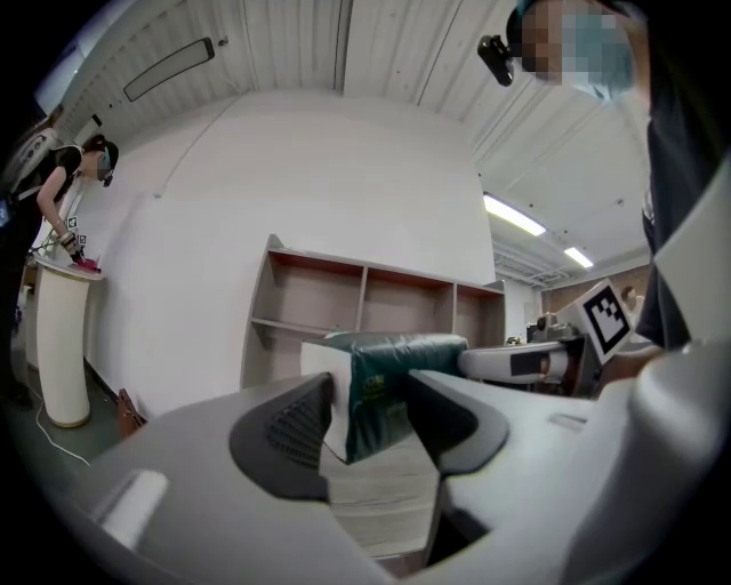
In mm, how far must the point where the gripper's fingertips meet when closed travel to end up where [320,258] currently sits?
437

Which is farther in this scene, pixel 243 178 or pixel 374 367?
pixel 243 178

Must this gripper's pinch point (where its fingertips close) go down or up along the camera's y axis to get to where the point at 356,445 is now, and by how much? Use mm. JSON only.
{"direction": "down", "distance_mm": 56}

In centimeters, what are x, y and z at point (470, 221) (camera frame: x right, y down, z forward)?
(53.7, -36.8, 79.4)

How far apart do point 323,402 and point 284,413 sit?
44 millimetres

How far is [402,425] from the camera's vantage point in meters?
0.113

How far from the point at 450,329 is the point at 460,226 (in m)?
0.549

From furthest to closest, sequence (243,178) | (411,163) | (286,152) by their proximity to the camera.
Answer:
(411,163), (286,152), (243,178)

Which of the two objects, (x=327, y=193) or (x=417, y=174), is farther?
(x=417, y=174)

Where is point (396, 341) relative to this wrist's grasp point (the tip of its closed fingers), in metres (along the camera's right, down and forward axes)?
(0.013, -0.017, 0.009)

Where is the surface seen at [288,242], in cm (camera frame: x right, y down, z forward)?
(-30.5, -18.5, 61.6)

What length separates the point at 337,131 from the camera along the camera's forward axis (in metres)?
0.792

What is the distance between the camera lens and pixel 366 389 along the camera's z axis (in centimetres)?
10.1

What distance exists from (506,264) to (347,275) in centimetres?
390.6

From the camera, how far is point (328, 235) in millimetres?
648

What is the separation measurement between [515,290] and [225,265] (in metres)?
5.061

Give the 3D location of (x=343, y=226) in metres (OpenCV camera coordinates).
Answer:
(-0.099, -0.258, 0.666)

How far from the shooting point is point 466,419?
0.056 metres

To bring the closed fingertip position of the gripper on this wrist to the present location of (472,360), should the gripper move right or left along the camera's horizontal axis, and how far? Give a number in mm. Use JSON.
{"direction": "right", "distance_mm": 90}

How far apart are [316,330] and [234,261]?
1.494 feet

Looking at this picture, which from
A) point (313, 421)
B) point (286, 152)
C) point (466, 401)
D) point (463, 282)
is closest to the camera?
point (466, 401)

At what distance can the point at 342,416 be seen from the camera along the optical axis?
10.2 cm

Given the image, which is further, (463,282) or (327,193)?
(327,193)

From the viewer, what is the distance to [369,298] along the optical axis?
2.043 feet

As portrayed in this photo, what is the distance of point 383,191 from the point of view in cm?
73.6

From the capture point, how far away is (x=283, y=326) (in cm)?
43.7

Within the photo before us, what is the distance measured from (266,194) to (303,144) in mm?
391
